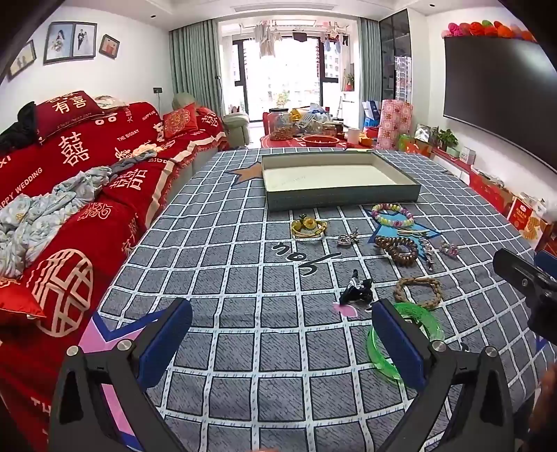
What's the distance from my viewpoint to the surface at x=368, y=134 (inches)? Reply in plain English.
The distance between the lens and the surface at x=368, y=134 is 99.2 inches.

What's the distance from my viewpoint to the surface at x=268, y=260 (inches)? Reply in plain English.
The distance between the lens and the surface at x=268, y=260 is 9.7 inches.

What's the distance from my viewpoint to the surface at x=441, y=316 (inches)? Reply in plain English.
The distance between the lens and the surface at x=441, y=316 is 6.4 inches.

What's the distance from my viewpoint to the surface at x=162, y=132 (inches)? Reply in plain English.
The distance between the lens and the surface at x=162, y=132 is 70.6 inches.

